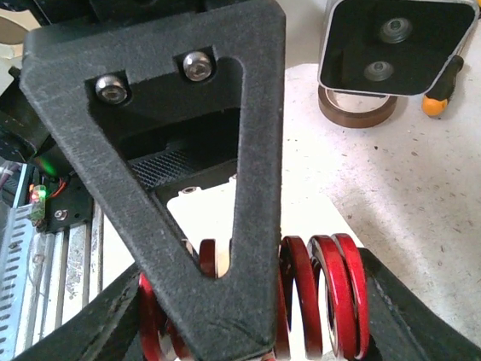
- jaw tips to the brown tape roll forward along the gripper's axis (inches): 13
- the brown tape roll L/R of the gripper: right
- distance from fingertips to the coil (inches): 1
